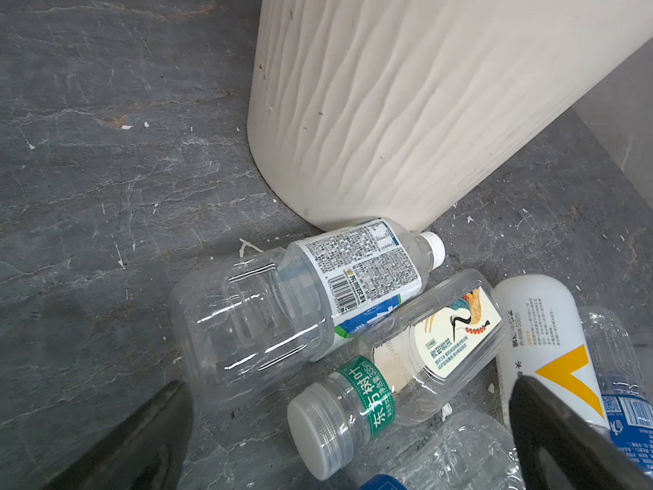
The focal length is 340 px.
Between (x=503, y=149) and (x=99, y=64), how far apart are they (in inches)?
13.14

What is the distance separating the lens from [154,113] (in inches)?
11.39

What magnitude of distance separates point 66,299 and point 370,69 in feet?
0.689

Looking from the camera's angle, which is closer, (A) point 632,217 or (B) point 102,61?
(B) point 102,61

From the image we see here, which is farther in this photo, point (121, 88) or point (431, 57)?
point (121, 88)

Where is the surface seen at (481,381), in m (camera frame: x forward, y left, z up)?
(0.281, -0.131, -0.105)

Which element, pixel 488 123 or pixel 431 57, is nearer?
pixel 431 57

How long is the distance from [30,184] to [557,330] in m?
0.374

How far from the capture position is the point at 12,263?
0.209 metres

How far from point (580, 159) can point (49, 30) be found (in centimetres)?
75.5

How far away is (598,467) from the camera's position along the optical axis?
0.211ft

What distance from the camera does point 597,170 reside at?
0.576 meters

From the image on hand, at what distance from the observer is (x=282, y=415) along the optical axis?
219 millimetres

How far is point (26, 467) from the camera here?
176mm

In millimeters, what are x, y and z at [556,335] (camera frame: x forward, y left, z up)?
(240, -170, -62)

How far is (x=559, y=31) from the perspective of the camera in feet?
0.431

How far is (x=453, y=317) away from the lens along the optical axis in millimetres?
222

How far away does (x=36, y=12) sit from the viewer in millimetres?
295

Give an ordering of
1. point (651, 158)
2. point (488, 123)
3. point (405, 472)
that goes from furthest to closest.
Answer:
point (651, 158), point (405, 472), point (488, 123)

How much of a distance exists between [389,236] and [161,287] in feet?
0.503

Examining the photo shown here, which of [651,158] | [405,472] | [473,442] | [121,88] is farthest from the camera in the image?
[651,158]

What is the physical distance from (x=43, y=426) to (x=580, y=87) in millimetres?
321

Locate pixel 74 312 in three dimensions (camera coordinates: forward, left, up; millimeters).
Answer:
(208, 141, -35)
